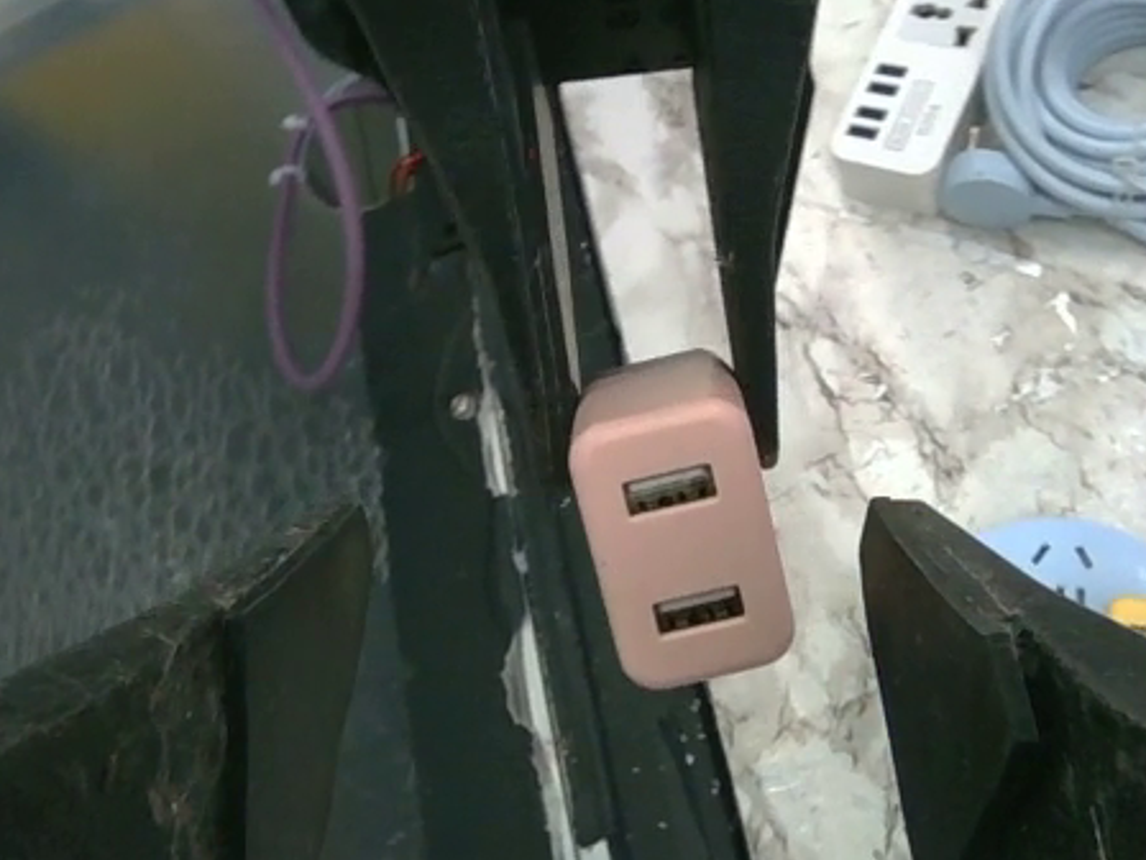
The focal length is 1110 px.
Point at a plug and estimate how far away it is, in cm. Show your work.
Position in the image: (666, 461)
Edge pixels: (639, 365), (716, 675)
Apparent size = √((716 - 639)² + (675 - 365)²) = 319 px
Actual size ≈ 4.6 cm
Distance = focal length · actual size / apparent size = 1110 · 4.6 / 319 = 16.0 cm
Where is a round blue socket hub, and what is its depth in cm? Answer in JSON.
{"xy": [1080, 554], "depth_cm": 36.5}
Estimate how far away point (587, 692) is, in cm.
43.8
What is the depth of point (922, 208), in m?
0.463
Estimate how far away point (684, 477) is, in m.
0.152
